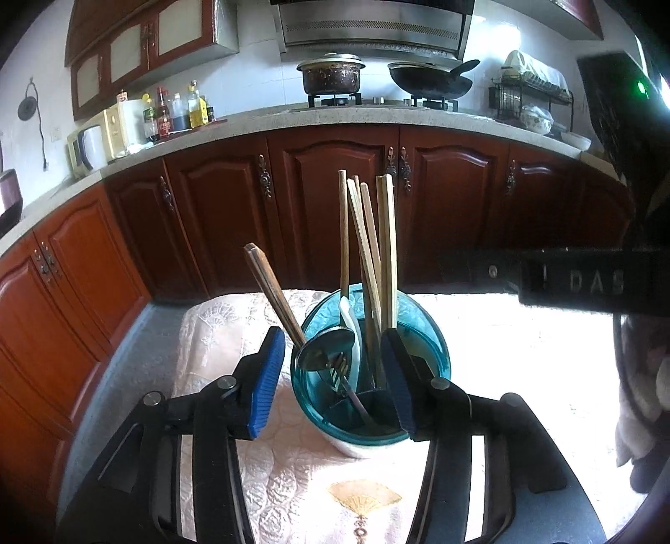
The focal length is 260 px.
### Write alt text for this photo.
A black gripper reaches around a blue container of chopsticks and utensils in a kitchen.

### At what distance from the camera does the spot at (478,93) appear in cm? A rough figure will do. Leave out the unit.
94

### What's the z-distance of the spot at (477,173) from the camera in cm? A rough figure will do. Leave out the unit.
71

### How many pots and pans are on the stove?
Two

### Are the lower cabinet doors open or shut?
The lower cabinet doors are shut.

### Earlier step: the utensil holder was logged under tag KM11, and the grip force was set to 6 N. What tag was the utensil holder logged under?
The utensil holder was logged under tag KM11.

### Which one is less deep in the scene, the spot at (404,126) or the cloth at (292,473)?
cloth at (292,473)

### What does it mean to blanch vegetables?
Boil briefly, then cool in ice water

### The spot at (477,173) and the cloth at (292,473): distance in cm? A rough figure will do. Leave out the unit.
90

